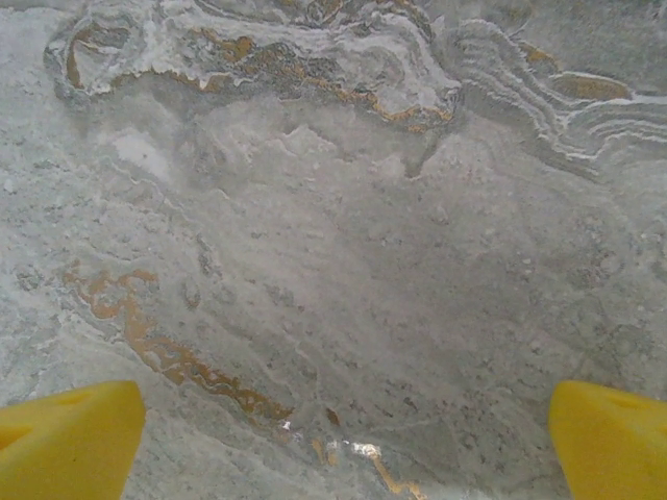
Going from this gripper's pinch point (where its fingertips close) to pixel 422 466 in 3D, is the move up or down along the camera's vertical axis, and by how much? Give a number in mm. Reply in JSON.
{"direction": "down", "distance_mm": 18}

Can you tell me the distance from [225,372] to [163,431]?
0.03 m

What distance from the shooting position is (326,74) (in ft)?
0.32

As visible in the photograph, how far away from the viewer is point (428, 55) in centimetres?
9.3

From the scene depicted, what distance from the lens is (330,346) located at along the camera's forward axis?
10.1cm

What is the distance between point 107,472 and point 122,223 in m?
0.06

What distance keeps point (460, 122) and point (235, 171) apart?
0.06 metres

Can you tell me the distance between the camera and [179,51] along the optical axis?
101mm

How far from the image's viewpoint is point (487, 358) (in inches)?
3.77

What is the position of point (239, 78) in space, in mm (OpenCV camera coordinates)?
(-24, -42, 100)

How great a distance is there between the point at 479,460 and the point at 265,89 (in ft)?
0.34

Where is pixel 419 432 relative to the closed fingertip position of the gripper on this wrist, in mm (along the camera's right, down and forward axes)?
(18, 9, 6)

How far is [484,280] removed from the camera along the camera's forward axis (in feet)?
0.31

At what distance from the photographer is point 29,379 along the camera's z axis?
113mm

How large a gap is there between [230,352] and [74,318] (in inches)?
1.78

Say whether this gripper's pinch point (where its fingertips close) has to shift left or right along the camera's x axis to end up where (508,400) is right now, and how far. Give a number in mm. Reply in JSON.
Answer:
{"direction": "right", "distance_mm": 39}

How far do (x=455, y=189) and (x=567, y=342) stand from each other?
43 mm

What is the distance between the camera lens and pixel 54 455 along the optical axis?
0.222 feet

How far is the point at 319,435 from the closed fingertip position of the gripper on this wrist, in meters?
0.02

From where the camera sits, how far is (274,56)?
98 mm

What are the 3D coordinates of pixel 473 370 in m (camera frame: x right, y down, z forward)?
(0.032, 0.028, 0.096)

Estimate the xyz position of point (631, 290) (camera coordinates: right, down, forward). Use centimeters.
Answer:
(6.5, 0.9, 9.0)
